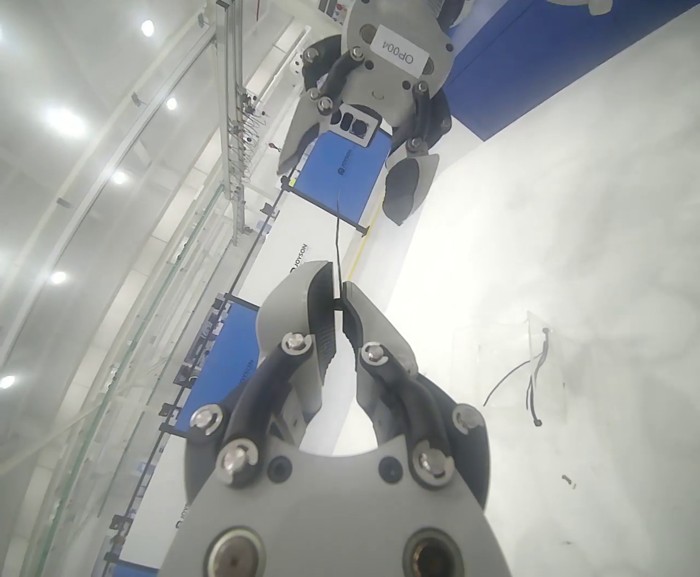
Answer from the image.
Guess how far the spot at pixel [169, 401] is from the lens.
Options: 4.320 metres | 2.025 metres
4.320 metres

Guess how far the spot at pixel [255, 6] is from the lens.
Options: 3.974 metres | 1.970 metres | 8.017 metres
3.974 metres

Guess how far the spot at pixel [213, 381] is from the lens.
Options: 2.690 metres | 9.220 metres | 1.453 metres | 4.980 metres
2.690 metres

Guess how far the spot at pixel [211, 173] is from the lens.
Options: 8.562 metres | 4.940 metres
4.940 metres

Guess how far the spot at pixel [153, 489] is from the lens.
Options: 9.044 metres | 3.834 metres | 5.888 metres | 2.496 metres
2.496 metres

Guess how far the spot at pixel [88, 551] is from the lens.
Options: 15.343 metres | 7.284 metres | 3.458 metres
3.458 metres

